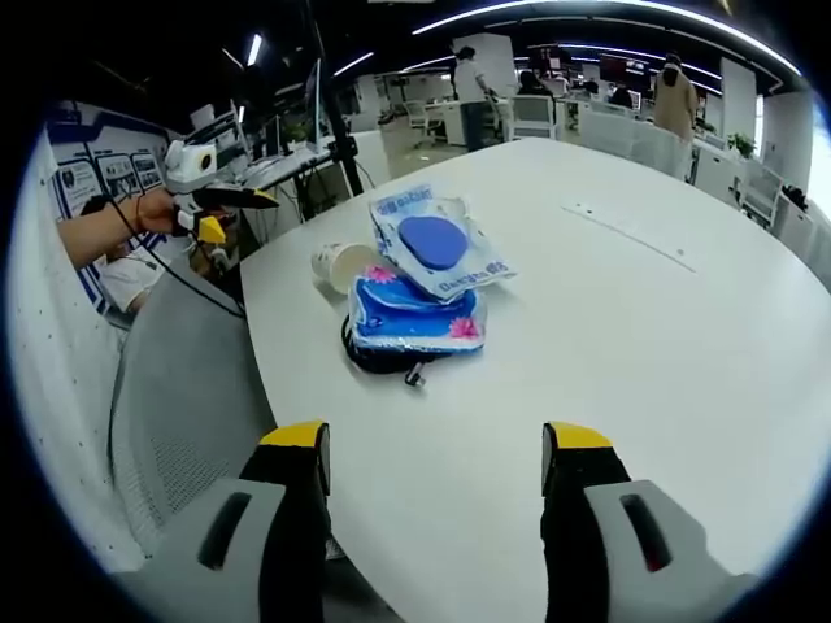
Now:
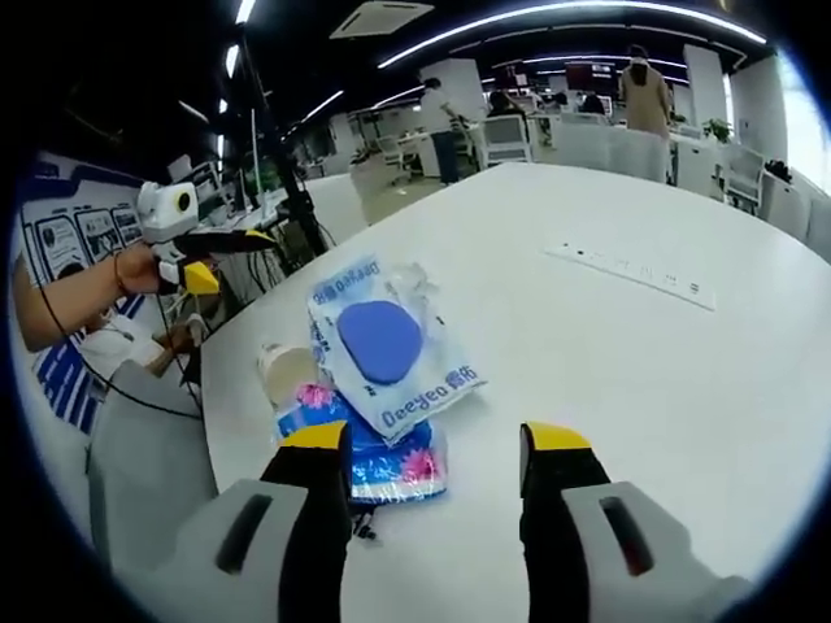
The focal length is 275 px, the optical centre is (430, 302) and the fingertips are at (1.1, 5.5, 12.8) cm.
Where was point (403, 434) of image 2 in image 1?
[455, 297]
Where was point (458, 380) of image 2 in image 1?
[495, 269]
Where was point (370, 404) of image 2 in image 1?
[429, 278]
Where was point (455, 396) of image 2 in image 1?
[493, 277]
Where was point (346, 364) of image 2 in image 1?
[406, 255]
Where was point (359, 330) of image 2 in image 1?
[417, 233]
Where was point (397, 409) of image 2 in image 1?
[451, 282]
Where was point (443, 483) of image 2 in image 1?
[480, 342]
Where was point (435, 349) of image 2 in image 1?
[477, 250]
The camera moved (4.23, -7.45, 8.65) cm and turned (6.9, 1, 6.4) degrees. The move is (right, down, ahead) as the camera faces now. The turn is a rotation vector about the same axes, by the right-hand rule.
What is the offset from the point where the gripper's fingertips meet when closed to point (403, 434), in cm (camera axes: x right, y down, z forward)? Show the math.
Same point in image 1: (455, 297)
Lens distortion: too large to triangulate
Estimated depth ≈ 18.6 cm
Right of the camera ≈ -2.0 cm
Down from the camera ≈ 9.7 cm
From the fingertips = (right, down, depth) - fingertips = (-2.0, 9.7, 18.6) - (1.1, 5.5, 12.8) = (-3.1, 4.2, 5.8) cm
Between the fingers? no
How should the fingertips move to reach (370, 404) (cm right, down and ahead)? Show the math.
Same point in image 1: (429, 278)
Lens distortion: too large to triangulate
Estimated depth ≈ 21.5 cm
Right of the camera ≈ -5.0 cm
Down from the camera ≈ 8.5 cm
From the fingertips = (right, down, depth) - fingertips = (-5.0, 8.5, 21.5) - (1.1, 5.5, 12.8) = (-6.1, 3.0, 8.7) cm
Between the fingers? no
